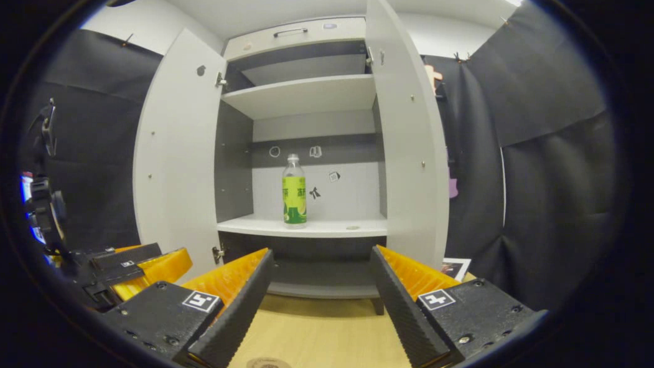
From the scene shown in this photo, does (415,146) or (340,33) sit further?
(340,33)

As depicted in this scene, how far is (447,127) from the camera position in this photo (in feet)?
2.925

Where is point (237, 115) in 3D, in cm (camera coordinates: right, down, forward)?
(-32.3, -27.8, 63.0)

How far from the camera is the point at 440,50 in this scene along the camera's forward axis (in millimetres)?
935

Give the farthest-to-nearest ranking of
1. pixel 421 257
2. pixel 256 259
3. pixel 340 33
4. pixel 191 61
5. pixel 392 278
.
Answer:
pixel 340 33
pixel 191 61
pixel 421 257
pixel 256 259
pixel 392 278

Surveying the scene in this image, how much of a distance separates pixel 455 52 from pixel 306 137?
1.319m

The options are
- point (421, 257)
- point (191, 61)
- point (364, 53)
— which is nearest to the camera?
point (421, 257)

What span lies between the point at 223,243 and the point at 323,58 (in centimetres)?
76.9

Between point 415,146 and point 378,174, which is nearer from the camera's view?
point 415,146

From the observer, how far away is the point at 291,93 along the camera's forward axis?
0.550m

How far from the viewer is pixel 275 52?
490 mm

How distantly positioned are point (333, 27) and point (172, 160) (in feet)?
2.091

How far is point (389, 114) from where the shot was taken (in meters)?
0.378

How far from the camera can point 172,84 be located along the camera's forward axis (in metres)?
0.294

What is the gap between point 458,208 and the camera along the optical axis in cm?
88.1

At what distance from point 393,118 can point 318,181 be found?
1.580 feet

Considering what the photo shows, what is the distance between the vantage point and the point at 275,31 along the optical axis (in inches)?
18.20

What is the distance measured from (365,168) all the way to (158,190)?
2.226 ft

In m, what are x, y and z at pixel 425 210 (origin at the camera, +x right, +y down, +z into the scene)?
(0.121, 0.038, 0.223)

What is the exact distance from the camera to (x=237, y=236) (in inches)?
24.93

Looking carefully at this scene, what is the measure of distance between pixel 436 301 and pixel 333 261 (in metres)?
0.760

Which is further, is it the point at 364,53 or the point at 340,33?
the point at 364,53

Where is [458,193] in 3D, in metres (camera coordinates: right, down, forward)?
(0.686, 0.066, 0.883)
